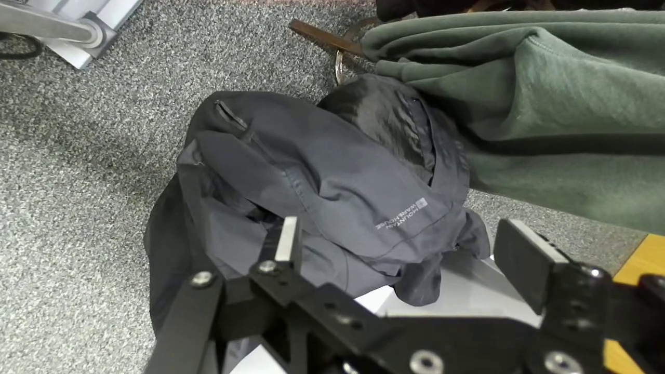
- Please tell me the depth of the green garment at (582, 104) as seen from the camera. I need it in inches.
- 12.1 inches.
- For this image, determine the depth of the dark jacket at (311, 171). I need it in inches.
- 15.5 inches.
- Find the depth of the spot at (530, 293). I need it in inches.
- 5.2 inches.
